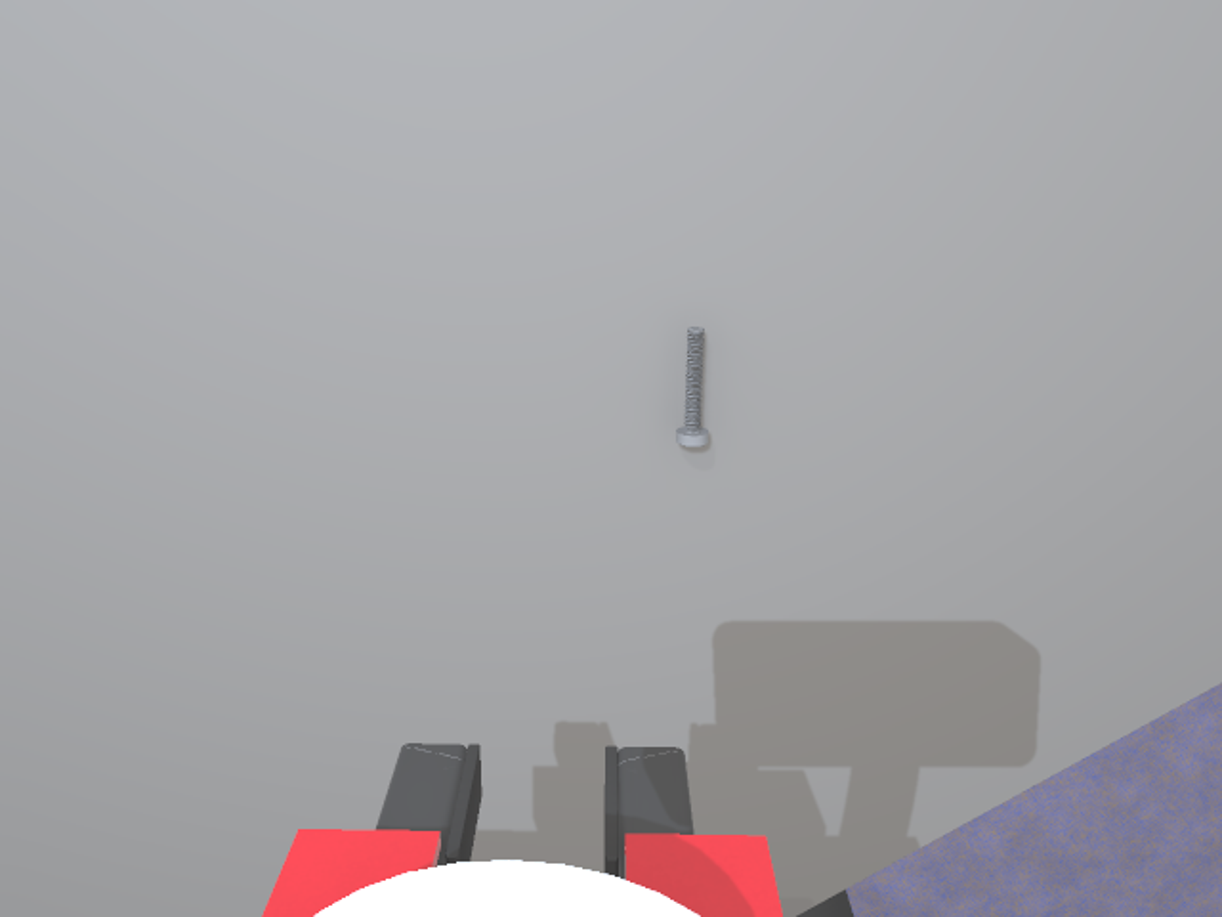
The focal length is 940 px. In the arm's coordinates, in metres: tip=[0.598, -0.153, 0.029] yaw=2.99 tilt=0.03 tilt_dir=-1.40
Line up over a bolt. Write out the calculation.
Bolt: pixel (694, 392)
Spot straight below the gripper: (571, 526)
Error right in the picture ≈ 0.036 m
Error up in the picture ≈ 0.045 m
Picture right, in the arm's axes = (cos(yaw), sin(yaw)) = (cos(2.99), sin(2.99)) = (-0.989, 0.151)
Picture up, in the arm's axes = (-sin(yaw), cos(yaw)) = (-0.151, -0.989)
Move = error right × picture right + error up × picture up = 0.036 × (-0.989, 0.151) + 0.045 × (-0.151, -0.989) = (-0.042, -0.039) m
New position = tip + move = (0.598, -0.153) + (-0.042, -0.039) = (0.556, -0.192) m
Distance to move = √((-0.042)² + (-0.039)²) = 0.057 m
Lined up before moving (within 0.02 m)? 0.057 ≥ 0.02, so no
